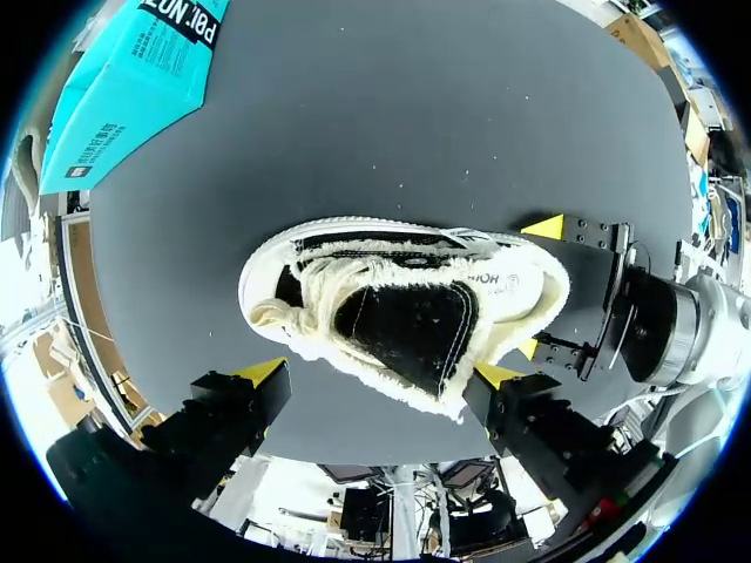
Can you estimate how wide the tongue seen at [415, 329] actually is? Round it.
5cm
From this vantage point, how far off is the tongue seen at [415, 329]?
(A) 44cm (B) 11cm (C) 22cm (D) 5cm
B
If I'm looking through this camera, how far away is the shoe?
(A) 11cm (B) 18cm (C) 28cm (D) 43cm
A
